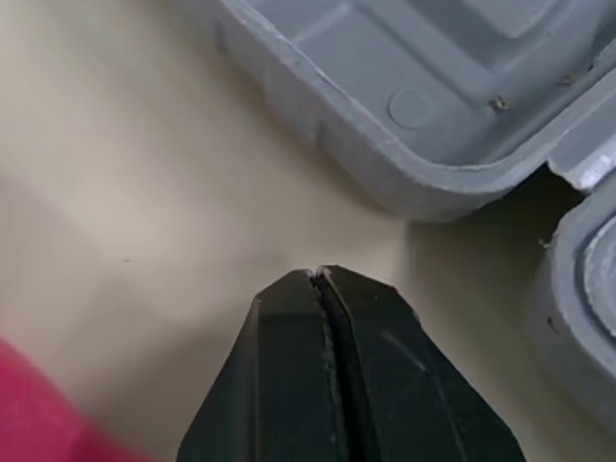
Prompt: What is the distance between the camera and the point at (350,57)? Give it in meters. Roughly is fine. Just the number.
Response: 0.13

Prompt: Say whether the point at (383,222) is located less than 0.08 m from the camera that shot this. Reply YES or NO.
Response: NO

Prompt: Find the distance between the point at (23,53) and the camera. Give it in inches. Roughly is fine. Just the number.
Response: 5

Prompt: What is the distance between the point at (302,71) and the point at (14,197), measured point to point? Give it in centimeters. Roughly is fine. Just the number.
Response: 5

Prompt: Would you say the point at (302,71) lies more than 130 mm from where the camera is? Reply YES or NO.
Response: NO

